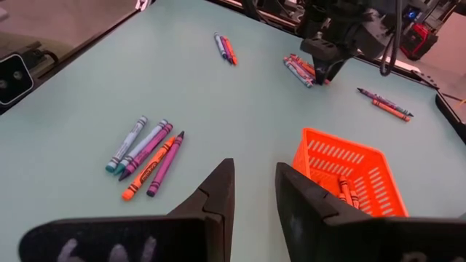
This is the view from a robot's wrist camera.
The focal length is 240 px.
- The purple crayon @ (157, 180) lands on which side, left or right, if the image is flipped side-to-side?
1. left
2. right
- 2
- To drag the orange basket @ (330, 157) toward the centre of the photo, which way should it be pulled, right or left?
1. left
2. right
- 1
